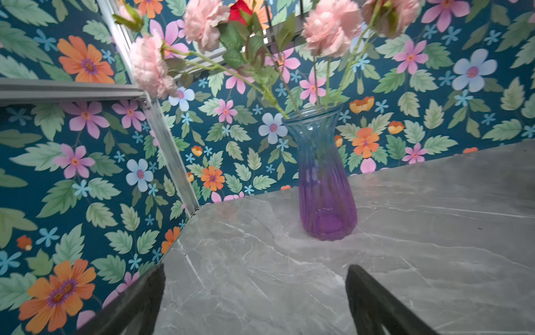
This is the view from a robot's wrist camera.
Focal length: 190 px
Input: Give the depth of the purple vase at (326, 188) relative to the camera.
Output: 319 mm
Input: The purple vase at (326, 188) — left of the gripper or not?
Output: No
